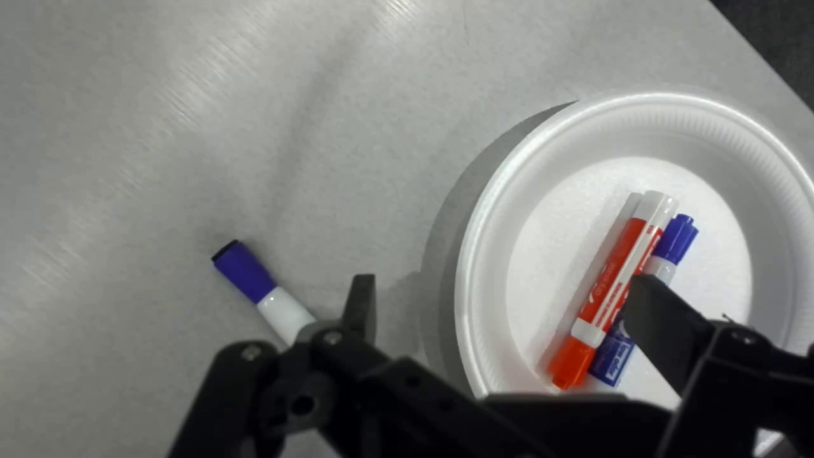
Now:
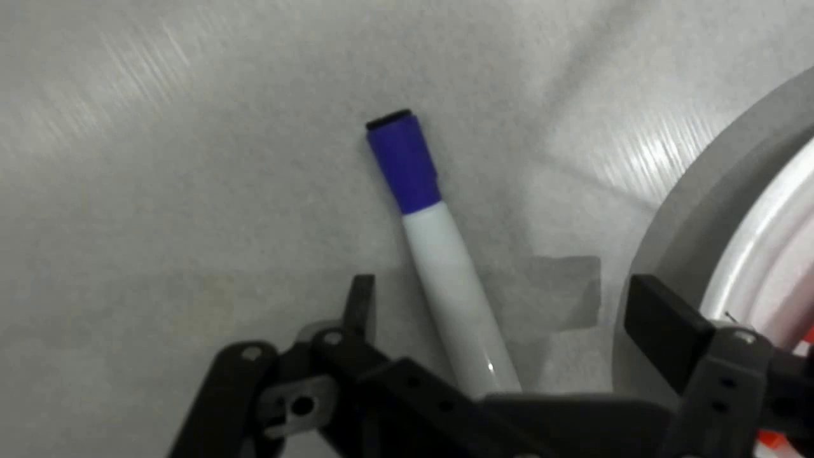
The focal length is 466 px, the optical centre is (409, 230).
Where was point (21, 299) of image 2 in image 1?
out of view
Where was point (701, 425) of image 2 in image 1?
on the gripper
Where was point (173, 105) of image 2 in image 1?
[85, 291]
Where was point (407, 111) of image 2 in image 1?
[235, 240]
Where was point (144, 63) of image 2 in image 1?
[57, 273]
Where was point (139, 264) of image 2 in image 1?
[96, 405]
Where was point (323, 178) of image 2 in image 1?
[201, 300]
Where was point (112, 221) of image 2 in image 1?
[68, 383]
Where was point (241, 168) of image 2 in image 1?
[145, 314]
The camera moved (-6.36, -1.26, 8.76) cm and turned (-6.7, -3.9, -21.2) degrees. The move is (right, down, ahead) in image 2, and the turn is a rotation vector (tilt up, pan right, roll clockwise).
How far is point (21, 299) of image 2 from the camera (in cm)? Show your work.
Same point in image 1: out of view, so can't triangulate
Depth ≈ 17.8 cm
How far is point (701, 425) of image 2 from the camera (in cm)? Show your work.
Same point in image 1: it moves with the camera, so can't triangulate
Depth ≈ 7.8 cm
